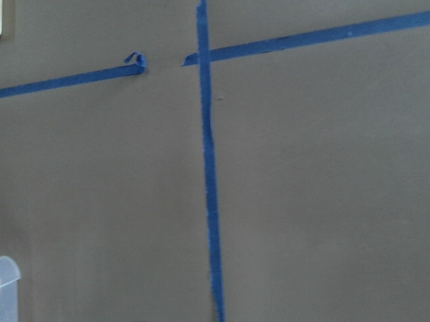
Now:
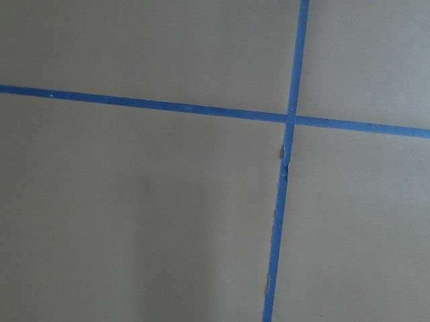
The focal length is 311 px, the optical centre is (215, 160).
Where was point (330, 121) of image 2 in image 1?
out of view
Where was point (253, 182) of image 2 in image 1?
out of view
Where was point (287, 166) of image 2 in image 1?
out of view
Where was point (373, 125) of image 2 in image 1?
out of view
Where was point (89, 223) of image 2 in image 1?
out of view
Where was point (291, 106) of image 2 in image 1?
out of view
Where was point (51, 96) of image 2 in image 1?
[349, 35]
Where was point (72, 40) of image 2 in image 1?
out of view
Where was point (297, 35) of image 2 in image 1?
out of view
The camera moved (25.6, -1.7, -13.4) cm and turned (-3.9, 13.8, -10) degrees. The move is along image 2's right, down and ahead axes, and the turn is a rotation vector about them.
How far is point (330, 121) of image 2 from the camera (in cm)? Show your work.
Match in image 1: out of view, so can't triangulate
Depth by eye ≈ 35.5 cm
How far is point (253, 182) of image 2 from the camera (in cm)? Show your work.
Match in image 1: out of view, so can't triangulate
Depth by eye ≈ 36.1 cm
